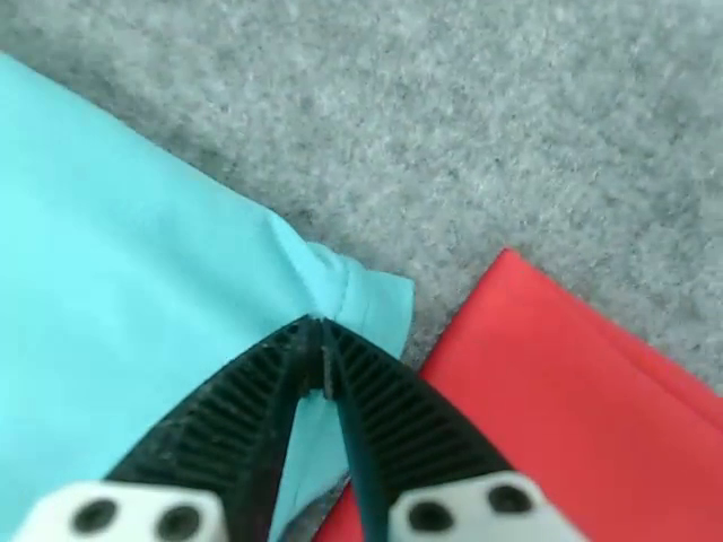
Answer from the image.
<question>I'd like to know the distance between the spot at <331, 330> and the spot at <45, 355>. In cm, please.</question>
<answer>Roughly 6.6 centimeters.</answer>
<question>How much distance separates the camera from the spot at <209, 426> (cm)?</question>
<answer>Roughly 9.3 centimeters.</answer>
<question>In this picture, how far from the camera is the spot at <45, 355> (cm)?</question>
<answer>Roughly 11.9 centimeters.</answer>
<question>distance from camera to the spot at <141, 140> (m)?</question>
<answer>Roughly 0.113 meters.</answer>
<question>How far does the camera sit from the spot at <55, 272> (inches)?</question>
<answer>Roughly 4.5 inches.</answer>
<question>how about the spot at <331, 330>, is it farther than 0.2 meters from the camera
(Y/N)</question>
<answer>N.</answer>
